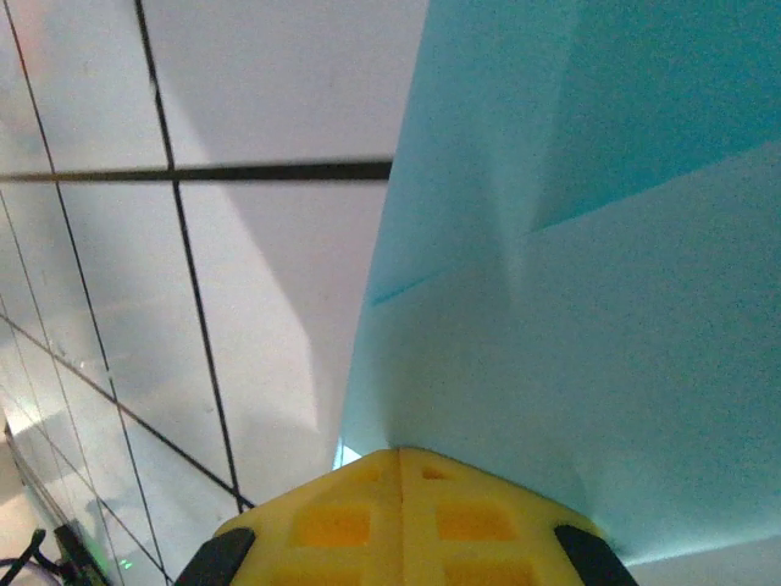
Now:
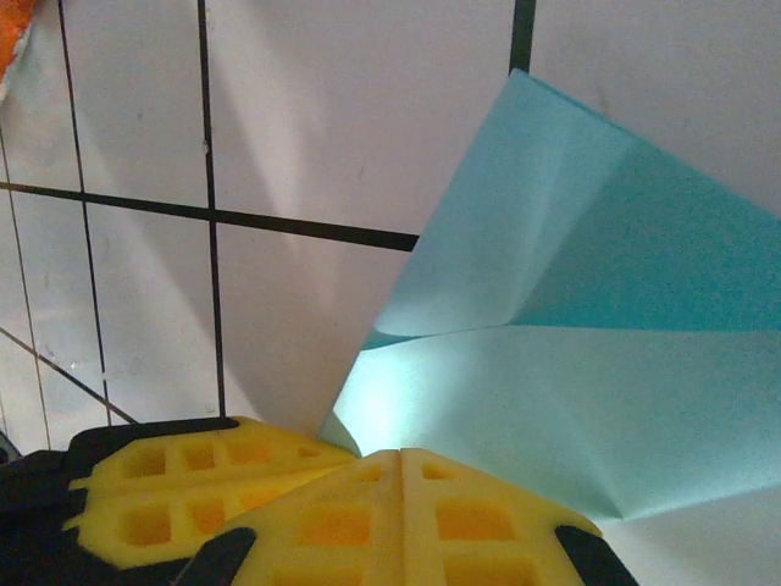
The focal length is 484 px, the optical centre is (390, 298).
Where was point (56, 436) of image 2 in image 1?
[86, 441]
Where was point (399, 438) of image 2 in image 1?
hidden
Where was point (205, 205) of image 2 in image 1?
[165, 165]
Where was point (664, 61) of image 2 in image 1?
out of view
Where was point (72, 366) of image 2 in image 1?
[82, 365]
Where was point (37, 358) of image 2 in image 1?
[53, 357]
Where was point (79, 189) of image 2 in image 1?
[50, 169]
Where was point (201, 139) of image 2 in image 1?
[147, 77]
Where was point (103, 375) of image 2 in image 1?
[108, 373]
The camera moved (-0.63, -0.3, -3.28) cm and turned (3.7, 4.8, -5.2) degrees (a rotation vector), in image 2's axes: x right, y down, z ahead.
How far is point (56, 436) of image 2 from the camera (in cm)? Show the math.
Same point in image 1: (86, 441)
Lens distortion: small
Corrected for the turn = (86, 441) rotated by (-3.7, -4.8, 5.2) degrees = (5, 453)
Shift in x = 5 - 56 = -51 px
Pixels from centre = 5 - 390 = -385 px
Depth = (focal length * move right - pixels from centre * move ahead) / shift = (484 * (-0.63) - (-385) * (-3.28)) / (-51) = (-304.92 - 1262.8) / (-51) = -1567.72 / (-51) = 30.7 cm
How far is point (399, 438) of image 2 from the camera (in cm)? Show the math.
Same point in image 1: hidden, so can't triangulate
Depth: about 11.7 cm
